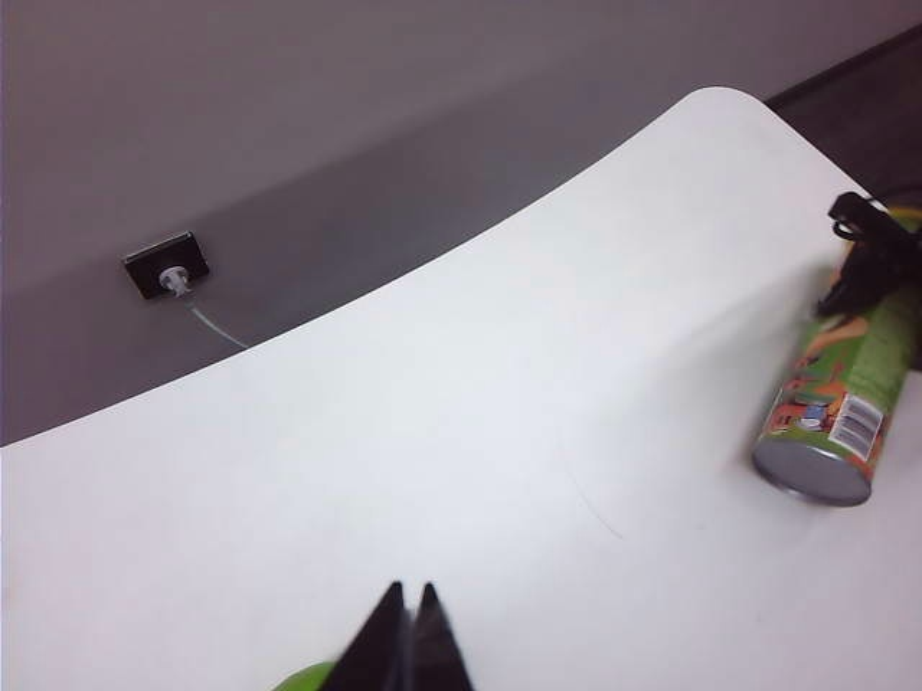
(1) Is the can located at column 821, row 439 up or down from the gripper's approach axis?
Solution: You'd move down.
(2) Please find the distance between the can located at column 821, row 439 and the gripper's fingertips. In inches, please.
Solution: That's about 13.6in.
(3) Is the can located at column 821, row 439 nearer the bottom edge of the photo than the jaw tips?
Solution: No.
